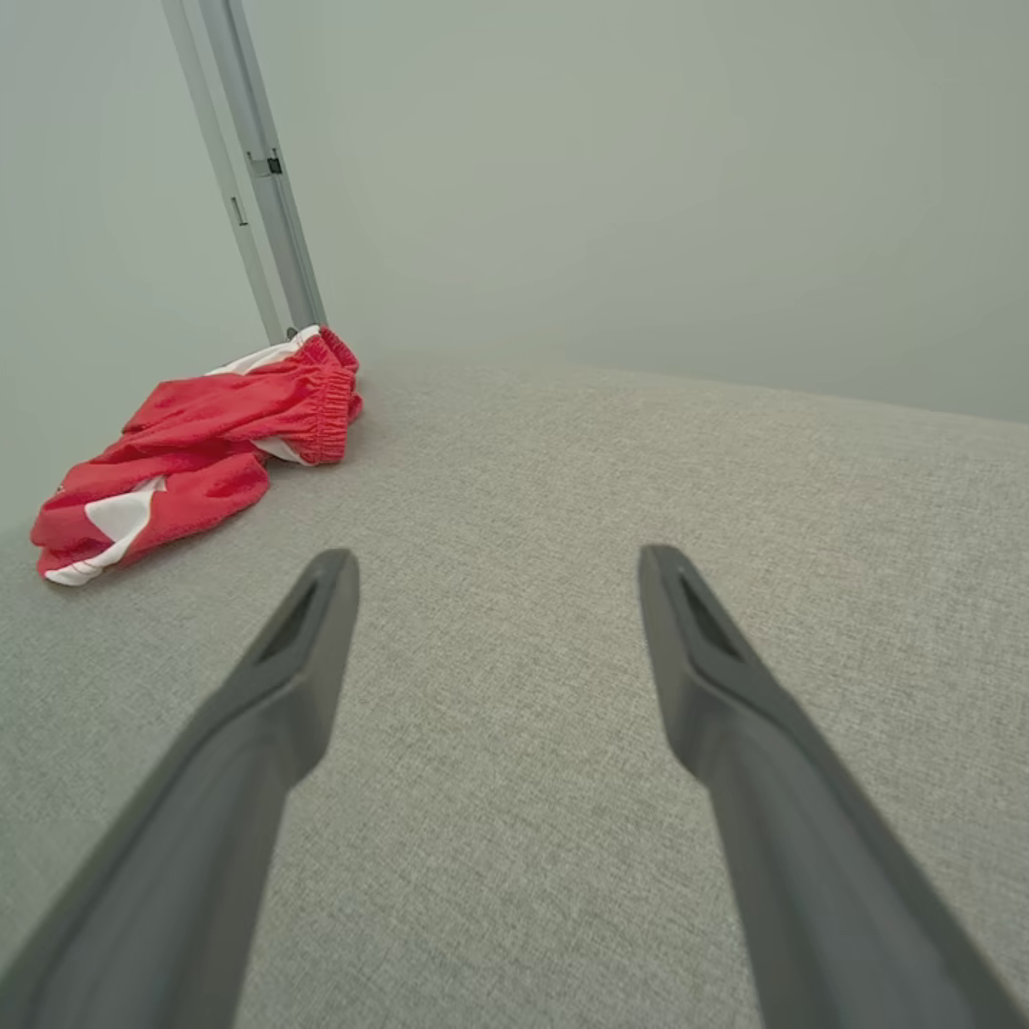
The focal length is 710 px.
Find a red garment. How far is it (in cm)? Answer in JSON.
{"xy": [177, 476], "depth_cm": 40.8}
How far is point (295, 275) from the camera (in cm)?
105.4
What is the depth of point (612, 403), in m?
0.46
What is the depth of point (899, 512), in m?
0.31
